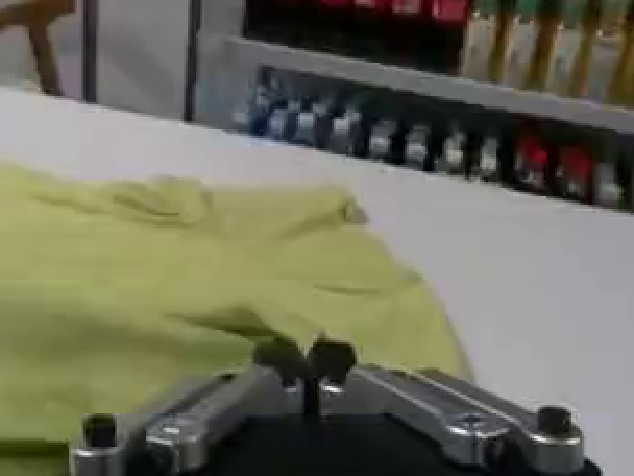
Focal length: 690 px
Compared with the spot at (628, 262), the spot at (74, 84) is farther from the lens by 1632 mm.
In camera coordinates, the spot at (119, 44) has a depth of 2038 mm.
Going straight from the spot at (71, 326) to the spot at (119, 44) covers 1894 mm.
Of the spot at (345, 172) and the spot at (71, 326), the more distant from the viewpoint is the spot at (345, 172).
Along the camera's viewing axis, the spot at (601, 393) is 355 mm out.
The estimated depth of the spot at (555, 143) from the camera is 1359 mm.
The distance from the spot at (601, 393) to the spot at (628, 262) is 172 mm.
